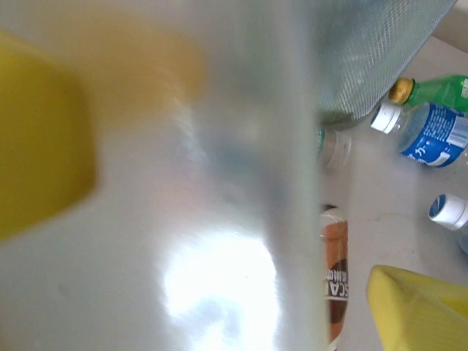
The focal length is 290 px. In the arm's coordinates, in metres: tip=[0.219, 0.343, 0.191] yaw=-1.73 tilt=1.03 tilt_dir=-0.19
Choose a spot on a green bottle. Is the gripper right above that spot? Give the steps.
Green bottle: pixel (444, 91)
Spot straight below the gripper: (225, 324)
Error right in the image ≈ 0.248 m
Error up in the image ≈ 0.239 m
Image right, in the arm's axes = (cos(yaw), sin(yaw)) = (cos(-1.73), sin(-1.73)) = (-0.159, -0.987)
Image up, in the arm's axes = (-sin(yaw), cos(yaw)) = (0.987, -0.159)
Move = error right * image right + error up * image up = 0.248 * (-0.159, -0.987) + 0.239 * (0.987, -0.159) = (0.196, -0.283) m
Goal = tip + move = (0.219, 0.343) + (0.196, -0.283) = (0.415, 0.060) m
Distance to move = sqrt(0.196^2 + (-0.283)^2) = 0.344 m
Lined up (within 0.02 m)? 0.344 >= 0.02, so no
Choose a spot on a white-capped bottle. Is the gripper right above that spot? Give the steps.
White-capped bottle: pixel (429, 133)
Spot straight below the gripper: (225, 324)
Error right in the image ≈ 0.205 m
Error up in the image ≈ 0.173 m
Image right, in the arm's axes = (cos(yaw), sin(yaw)) = (cos(-1.73), sin(-1.73)) = (-0.159, -0.987)
Image up, in the arm's axes = (-sin(yaw), cos(yaw)) = (0.987, -0.159)
Move = error right * image right + error up * image up = 0.205 * (-0.159, -0.987) + 0.173 * (0.987, -0.159) = (0.138, -0.230) m
Goal = tip + move = (0.219, 0.343) + (0.138, -0.230) = (0.357, 0.113) m
Distance to move = sqrt(0.138^2 + (-0.230)^2) = 0.268 m
Lined up (within 0.02 m)? 0.268 >= 0.02, so no
